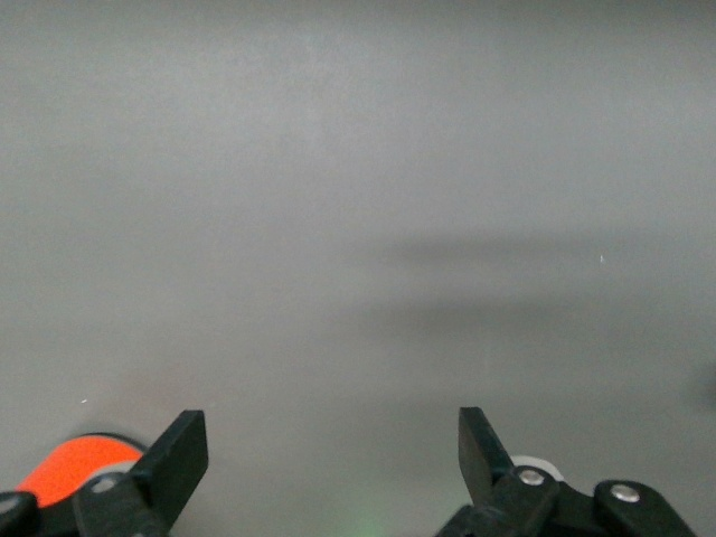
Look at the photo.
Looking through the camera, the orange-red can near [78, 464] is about 22.0 inches away.
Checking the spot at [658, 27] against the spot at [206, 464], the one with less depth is the spot at [206, 464].
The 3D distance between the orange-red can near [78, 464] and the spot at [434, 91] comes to 25.3 inches.
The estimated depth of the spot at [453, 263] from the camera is 21.0 inches.
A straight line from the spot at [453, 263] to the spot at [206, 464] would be 16.6 inches long.
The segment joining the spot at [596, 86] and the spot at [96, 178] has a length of 23.2 inches.
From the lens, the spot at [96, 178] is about 20.5 inches away.
